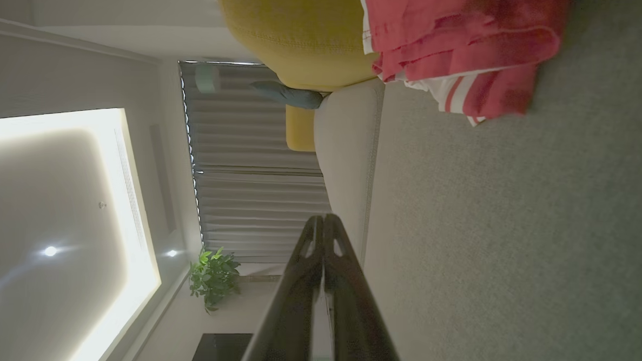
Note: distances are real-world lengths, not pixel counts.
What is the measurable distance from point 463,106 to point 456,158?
5.1 cm

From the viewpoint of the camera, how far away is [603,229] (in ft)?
0.344

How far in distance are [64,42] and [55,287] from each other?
189.1cm

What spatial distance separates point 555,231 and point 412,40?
12.8 cm

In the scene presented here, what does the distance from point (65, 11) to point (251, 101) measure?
2161mm

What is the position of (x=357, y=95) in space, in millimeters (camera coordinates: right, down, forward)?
(102, -233, 758)

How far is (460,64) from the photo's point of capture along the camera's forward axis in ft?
0.462

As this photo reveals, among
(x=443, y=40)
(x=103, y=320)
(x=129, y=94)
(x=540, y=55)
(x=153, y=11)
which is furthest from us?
(x=129, y=94)

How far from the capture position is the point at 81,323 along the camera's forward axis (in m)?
2.204

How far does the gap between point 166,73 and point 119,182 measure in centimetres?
159.0

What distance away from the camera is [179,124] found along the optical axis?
369.2 cm

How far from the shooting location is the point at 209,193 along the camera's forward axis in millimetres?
4014

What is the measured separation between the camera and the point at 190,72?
3538mm

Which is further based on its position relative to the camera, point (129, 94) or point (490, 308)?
point (129, 94)

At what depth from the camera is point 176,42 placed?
220.0 centimetres

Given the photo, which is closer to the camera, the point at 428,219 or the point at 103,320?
the point at 428,219

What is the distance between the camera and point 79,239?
224.5 cm

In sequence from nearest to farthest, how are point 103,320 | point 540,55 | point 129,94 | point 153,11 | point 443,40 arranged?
point 540,55 → point 443,40 → point 153,11 → point 103,320 → point 129,94

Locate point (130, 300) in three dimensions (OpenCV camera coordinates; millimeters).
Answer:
(-2165, 1361, 2872)

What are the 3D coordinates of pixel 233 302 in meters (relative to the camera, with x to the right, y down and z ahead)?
(-1.164, 1.620, 3.416)

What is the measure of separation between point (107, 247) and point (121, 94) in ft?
5.190

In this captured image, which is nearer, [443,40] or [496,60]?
[496,60]

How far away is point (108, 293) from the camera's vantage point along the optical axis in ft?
8.369
